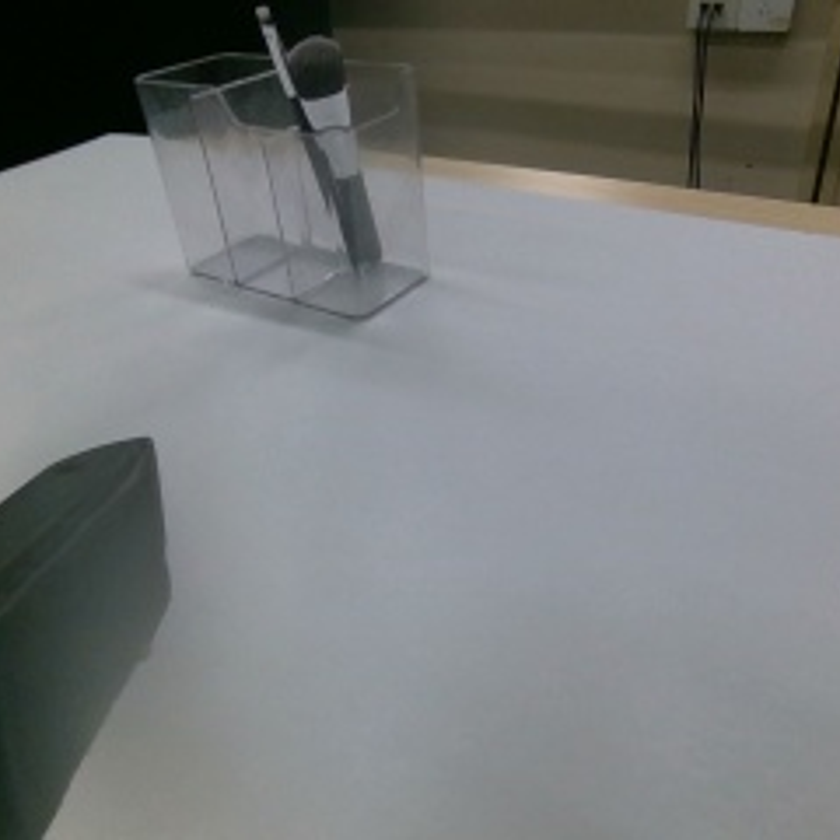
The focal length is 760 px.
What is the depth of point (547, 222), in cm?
43.3
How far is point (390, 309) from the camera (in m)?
0.361
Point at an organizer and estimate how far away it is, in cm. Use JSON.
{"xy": [278, 239], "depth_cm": 35.1}
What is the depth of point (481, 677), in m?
0.194
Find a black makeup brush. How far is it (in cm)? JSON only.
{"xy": [313, 61], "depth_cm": 27.7}
